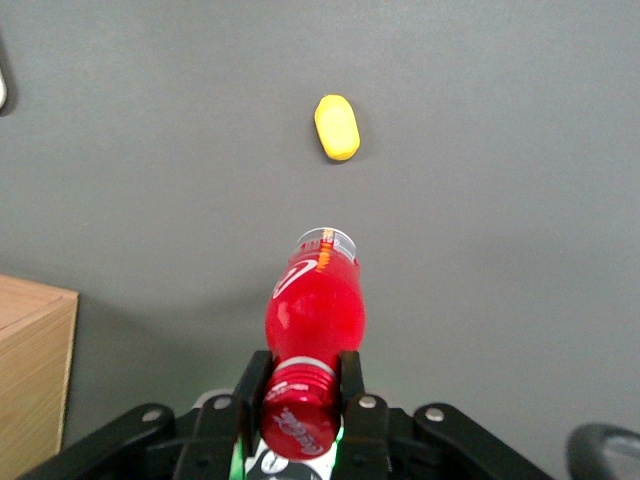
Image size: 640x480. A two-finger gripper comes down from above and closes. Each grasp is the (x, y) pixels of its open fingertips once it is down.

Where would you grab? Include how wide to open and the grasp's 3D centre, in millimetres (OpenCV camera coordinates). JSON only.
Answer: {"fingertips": [[311, 136], [362, 120]], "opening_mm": 70, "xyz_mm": [16, -148, 510]}

